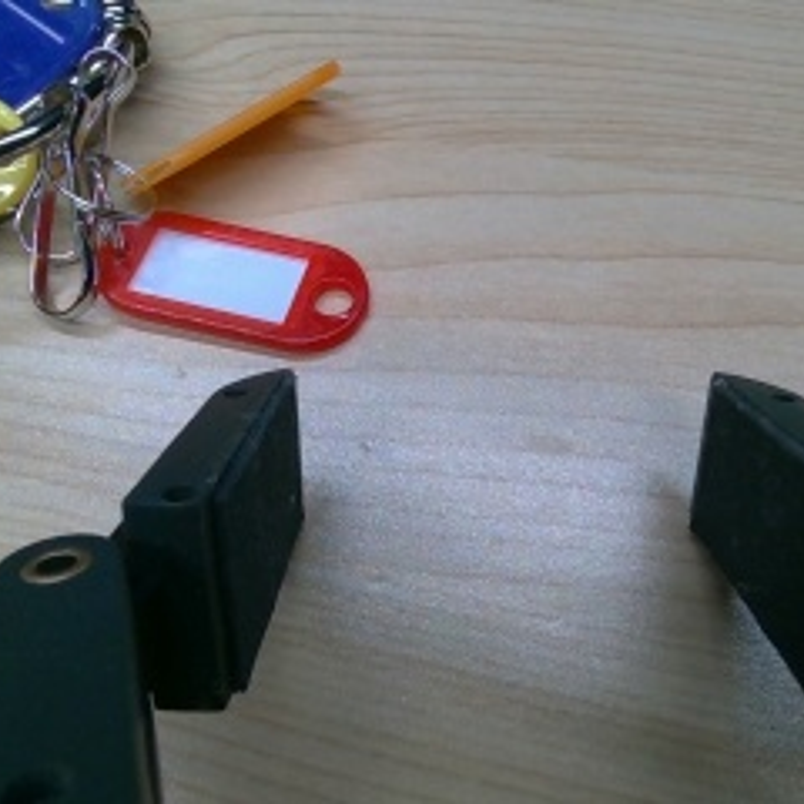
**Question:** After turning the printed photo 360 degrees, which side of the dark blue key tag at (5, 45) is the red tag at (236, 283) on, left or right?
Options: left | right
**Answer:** right

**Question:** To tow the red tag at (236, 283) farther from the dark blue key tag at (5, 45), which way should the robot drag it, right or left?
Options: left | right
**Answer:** right

